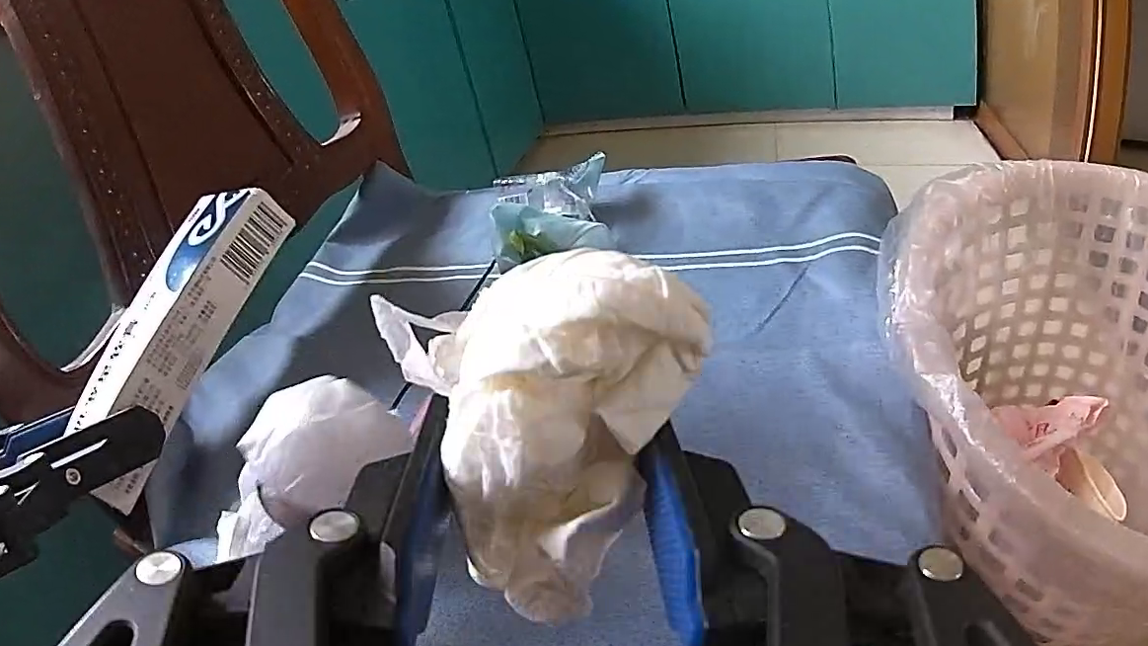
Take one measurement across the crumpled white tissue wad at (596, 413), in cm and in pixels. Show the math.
Actual span ≈ 5.0 cm
Endpoints: (444, 471), (698, 375)
Apparent span = sqrt((698 - 444)^2 + (471 - 375)^2) = 272 px
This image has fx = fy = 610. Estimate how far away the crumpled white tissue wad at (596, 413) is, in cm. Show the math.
Depth = focal length * actual span / apparent span = 610 * 5.0 / 272 = 11.2 cm
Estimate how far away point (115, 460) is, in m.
0.147
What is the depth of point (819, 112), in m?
1.492
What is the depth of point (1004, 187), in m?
0.271
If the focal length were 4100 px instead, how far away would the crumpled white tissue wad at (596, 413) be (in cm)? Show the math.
Depth = focal length * actual span / apparent span = 4100 * 5.0 / 272 = 75.4 cm
